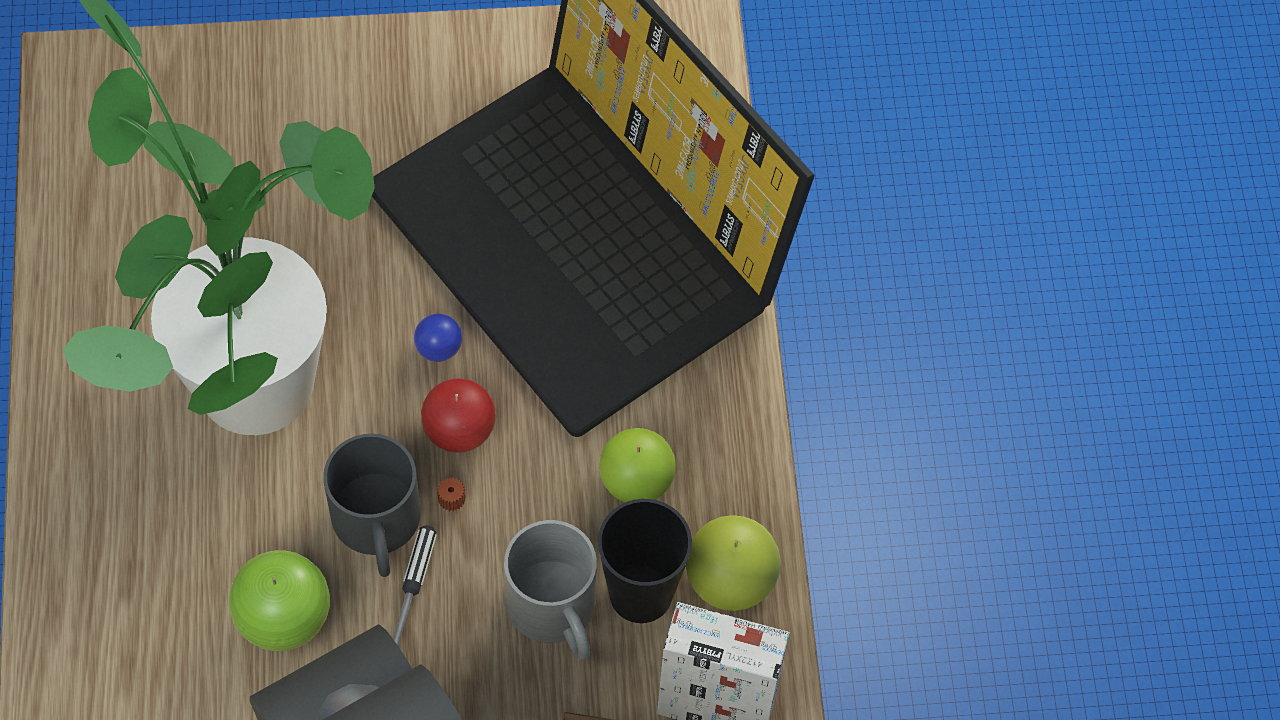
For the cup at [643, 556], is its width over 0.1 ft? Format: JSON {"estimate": true}
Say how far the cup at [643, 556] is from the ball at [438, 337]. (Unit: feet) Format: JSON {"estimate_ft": 1}
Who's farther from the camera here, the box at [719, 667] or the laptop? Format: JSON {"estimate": "laptop"}
